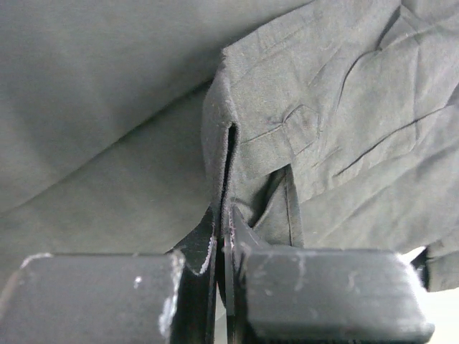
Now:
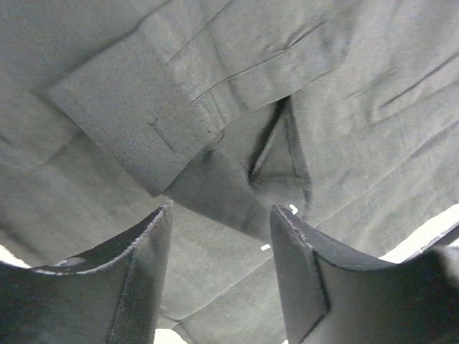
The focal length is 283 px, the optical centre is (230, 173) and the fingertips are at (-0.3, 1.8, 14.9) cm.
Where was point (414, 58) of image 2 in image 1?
[352, 140]
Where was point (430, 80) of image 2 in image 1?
[367, 158]
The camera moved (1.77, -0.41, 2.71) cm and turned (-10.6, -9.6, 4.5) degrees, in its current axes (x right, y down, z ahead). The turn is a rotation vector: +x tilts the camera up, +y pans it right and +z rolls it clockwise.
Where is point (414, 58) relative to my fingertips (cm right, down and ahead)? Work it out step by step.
Match in image 1: (352, 140)
Lens distortion: small
With the camera's turn undone = (352, 140) rotated by (10.6, 9.6, -4.5) degrees = (415, 66)
Disparity in y = 66 - 58 = 8 px, too small to triangulate
Estimated depth ≈ 20.5 cm
Right of the camera ≈ 13.6 cm
Down from the camera ≈ -8.5 cm
From the fingertips = (right, down, depth) - fingertips = (13.6, -8.5, 20.5) - (-0.3, 1.8, 14.9) = (13.9, -10.3, 5.6) cm
If I closed now, would that point be between the fingertips? no
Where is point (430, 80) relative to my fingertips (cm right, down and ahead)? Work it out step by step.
Match in image 1: (367, 158)
Lens distortion: small
With the camera's turn undone = (367, 158) rotated by (10.6, 9.6, -4.5) degrees = (433, 85)
Disparity in y = 85 - 80 = 5 px, too small to triangulate
Estimated depth ≈ 21.8 cm
Right of the camera ≈ 15.7 cm
Down from the camera ≈ -7.3 cm
From the fingertips = (right, down, depth) - fingertips = (15.7, -7.3, 21.8) - (-0.3, 1.8, 14.9) = (16.0, -9.1, 6.9) cm
If I closed now, would that point be between the fingertips? no
